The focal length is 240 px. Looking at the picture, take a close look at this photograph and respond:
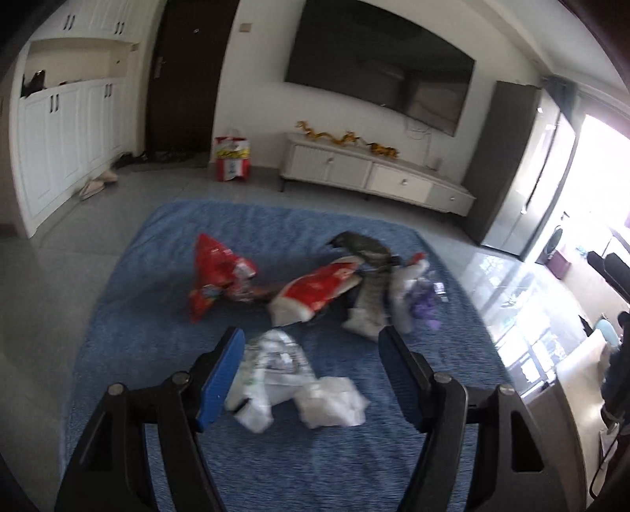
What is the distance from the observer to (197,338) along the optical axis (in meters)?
0.26

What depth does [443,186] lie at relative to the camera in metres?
1.81

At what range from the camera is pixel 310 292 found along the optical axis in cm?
27.4

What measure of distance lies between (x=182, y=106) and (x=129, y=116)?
23.97 inches

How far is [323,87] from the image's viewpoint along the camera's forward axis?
1.43 m

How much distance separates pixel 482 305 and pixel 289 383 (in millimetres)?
1491

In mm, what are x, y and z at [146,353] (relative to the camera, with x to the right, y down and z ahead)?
(-193, 102, 222)

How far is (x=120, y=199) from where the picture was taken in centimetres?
128.9

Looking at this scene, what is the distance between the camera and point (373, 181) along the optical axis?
5.746ft

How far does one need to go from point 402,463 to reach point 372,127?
2.07 meters

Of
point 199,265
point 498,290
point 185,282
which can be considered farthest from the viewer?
point 498,290

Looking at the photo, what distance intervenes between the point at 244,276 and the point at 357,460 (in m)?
0.24

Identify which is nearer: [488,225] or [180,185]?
[180,185]

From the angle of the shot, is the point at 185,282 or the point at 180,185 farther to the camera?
the point at 180,185

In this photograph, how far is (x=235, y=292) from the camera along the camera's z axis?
27.0 cm

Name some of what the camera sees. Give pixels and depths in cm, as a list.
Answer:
- blue rug (157, 335): 24.4 cm

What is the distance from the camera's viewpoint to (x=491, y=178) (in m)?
1.70

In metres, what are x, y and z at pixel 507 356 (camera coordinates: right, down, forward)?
(1.077, 0.496, 0.936)
